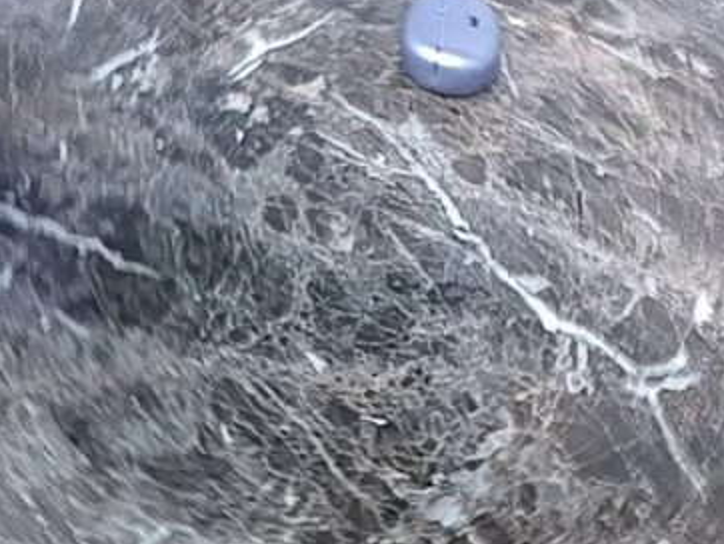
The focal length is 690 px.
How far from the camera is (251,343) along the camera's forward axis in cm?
24.1

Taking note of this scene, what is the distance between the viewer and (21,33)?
337mm

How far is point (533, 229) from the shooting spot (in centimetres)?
27.7

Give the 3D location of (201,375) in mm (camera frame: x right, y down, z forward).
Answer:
(-56, 36, 233)

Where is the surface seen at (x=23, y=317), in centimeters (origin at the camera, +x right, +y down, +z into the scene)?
(-13.0, 1.6, 24.1)

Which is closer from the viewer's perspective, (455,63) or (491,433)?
(491,433)

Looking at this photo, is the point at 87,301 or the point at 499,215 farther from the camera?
the point at 499,215

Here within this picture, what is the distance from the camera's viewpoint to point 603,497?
0.22 m

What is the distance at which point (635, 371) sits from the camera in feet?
0.80

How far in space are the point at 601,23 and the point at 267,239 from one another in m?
0.24

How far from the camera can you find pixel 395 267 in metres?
0.26

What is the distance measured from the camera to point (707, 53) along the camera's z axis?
1.173 ft

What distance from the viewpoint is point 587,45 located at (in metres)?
0.35

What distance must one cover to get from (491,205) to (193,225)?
0.401ft

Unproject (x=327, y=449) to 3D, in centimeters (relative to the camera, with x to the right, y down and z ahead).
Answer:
(-1.1, 5.9, 22.2)

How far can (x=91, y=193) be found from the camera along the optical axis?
27.5 centimetres

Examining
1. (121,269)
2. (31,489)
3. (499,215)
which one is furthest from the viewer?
(499,215)

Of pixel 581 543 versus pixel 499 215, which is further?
pixel 499 215

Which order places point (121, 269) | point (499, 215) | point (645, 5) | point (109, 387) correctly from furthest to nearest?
point (645, 5) > point (499, 215) > point (121, 269) > point (109, 387)

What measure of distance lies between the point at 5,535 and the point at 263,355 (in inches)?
4.37

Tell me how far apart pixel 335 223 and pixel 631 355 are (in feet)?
0.41

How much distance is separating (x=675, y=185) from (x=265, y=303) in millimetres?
195

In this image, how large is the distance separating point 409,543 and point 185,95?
222 millimetres
